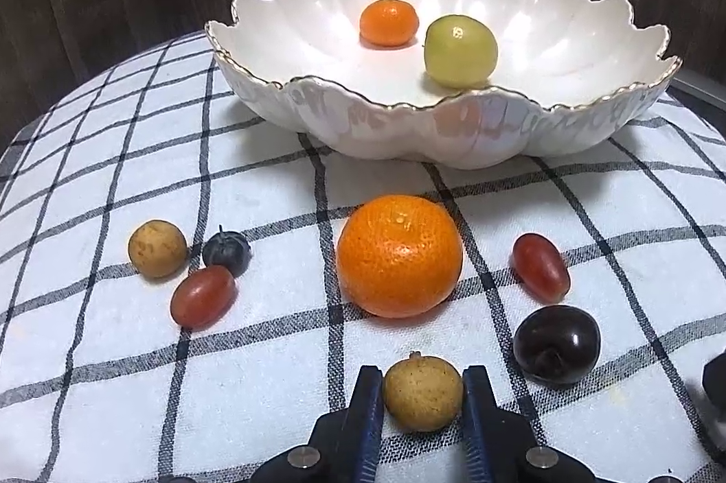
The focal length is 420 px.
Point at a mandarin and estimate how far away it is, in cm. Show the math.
Position in the image: (398, 254)
Edges: (336, 256), (462, 256)
Span in the image = 462 − 336 = 126 px
Real span ≈ 4.2 cm
Depth = focal length × real span / span in the image = 420 × 4.2 / 126 = 14.0 cm
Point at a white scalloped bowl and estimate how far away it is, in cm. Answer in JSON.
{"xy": [577, 68], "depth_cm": 26.4}
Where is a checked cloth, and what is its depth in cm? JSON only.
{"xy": [88, 446], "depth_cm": 11.0}
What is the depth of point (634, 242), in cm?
17.9
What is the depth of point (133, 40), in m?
0.428
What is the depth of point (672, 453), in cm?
11.7
